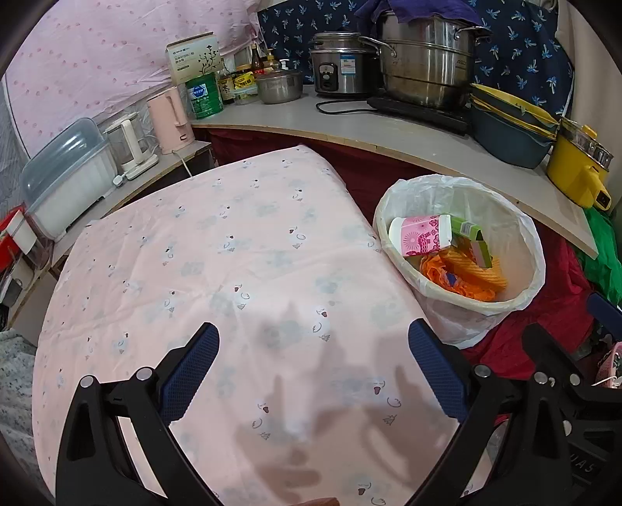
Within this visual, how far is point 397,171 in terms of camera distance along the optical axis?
0.475 m

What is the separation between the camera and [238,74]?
868mm

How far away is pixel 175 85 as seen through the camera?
2.154 ft

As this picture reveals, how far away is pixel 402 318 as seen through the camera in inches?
8.33

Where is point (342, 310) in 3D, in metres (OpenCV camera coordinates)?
(0.030, 0.056, 0.226)

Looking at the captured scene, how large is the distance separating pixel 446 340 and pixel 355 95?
779 mm

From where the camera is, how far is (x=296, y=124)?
21.29 inches

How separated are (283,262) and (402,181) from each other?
0.219 m

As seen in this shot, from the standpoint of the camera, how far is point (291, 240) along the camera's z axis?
0.993ft

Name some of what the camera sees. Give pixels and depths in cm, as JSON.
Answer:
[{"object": "pink patterned tablecloth", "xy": [241, 249], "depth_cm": 30.2}]

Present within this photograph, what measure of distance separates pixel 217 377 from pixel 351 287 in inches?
6.38

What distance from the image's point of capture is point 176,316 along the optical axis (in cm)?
24.2

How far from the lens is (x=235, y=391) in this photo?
182 mm

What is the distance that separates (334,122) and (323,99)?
1.017 feet

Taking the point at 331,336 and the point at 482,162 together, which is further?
the point at 482,162

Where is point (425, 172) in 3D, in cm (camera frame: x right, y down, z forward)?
(21.3, -15.0, 39.3)

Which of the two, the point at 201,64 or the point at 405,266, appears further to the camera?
the point at 201,64

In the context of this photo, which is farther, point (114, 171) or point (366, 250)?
point (114, 171)
